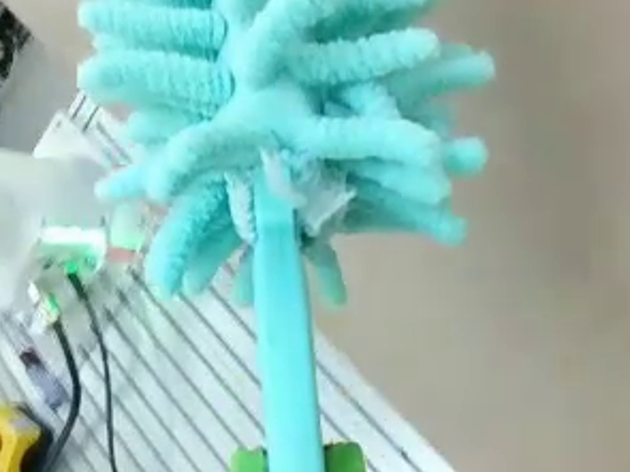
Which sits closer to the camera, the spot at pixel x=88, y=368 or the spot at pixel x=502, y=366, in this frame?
the spot at pixel x=502, y=366
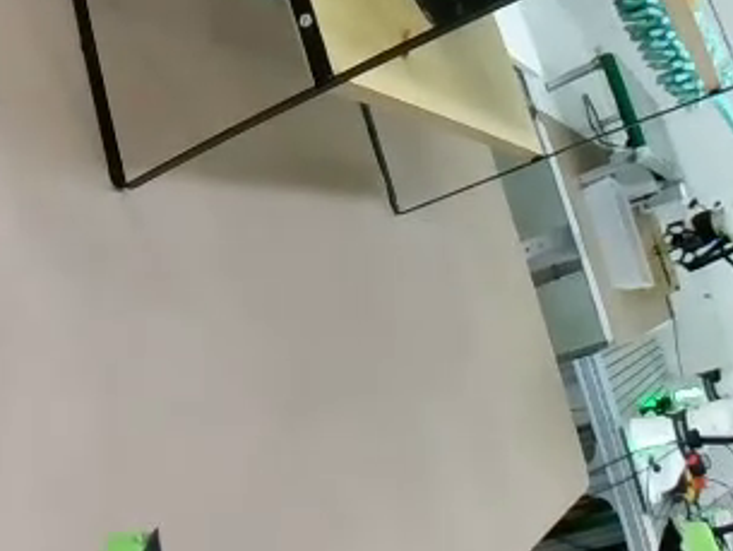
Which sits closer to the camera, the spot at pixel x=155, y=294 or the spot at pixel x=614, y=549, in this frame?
the spot at pixel x=155, y=294
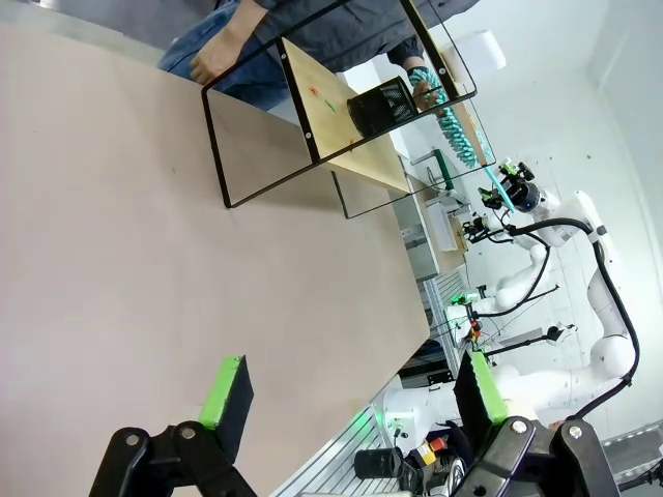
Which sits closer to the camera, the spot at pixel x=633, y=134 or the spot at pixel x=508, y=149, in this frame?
the spot at pixel x=633, y=134
